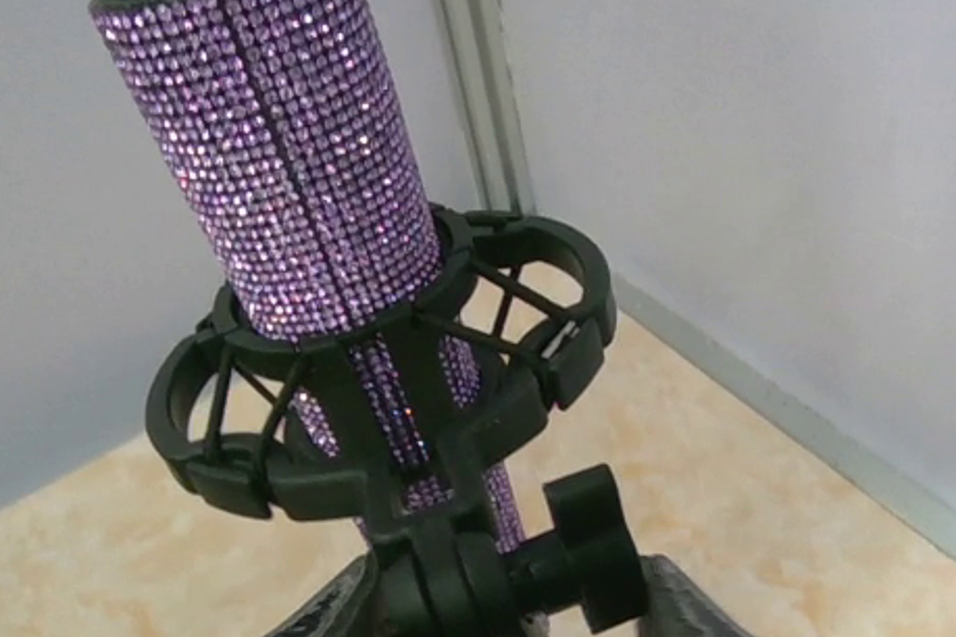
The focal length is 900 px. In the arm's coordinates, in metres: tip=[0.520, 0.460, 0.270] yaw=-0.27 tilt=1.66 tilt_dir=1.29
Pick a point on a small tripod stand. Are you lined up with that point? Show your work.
Small tripod stand: at (469, 594)
Going straight down, the gripper lands at: (516, 573)
Gap right in the picture ≈ -0.004 m
Gap up in the picture ≈ -0.017 m
Picture right, in the arm's axes = (cos(yaw), sin(yaw)) = (cos(-0.27), sin(-0.27)) = (0.964, -0.267)
Picture up, in the arm's axes = (-sin(yaw), cos(yaw)) = (0.267, 0.964)
Move = gap right × picture right + gap up × picture up = -0.004 × (0.964, -0.267) + (-0.017) × (0.267, 0.964) = (-0.008, -0.015) m
New position = tip + move = (0.520, 0.460) + (-0.008, -0.015) = (0.512, 0.445) m
Distance to move = √((-0.008)² + (-0.015)²) = 0.017 m
Lined up (within 0.02 m)? 0.017 < 0.02, so yes
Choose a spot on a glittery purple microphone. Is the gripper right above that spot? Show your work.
Glittery purple microphone: at (236, 26)
Going straight down, the gripper lands at: (516, 573)
Gap right in the picture ≈ -0.029 m
Gap up in the picture ≈ 0.039 m
Picture right, in the arm's axes = (cos(yaw), sin(yaw)) = (cos(-0.27), sin(-0.27)) = (0.964, -0.267)
Picture up, in the arm's axes = (-sin(yaw), cos(yaw)) = (0.267, 0.964)
Move = gap right × picture right + gap up × picture up = -0.029 × (0.964, -0.267) + 0.039 × (0.267, 0.964) = (-0.018, 0.045) m
New position = tip + move = (0.520, 0.460) + (-0.018, 0.045) = (0.502, 0.505) m
Distance to move = √((-0.018)² + 0.045²) = 0.048 m
Lined up (within 0.02 m)? 0.048 ≥ 0.02, so no
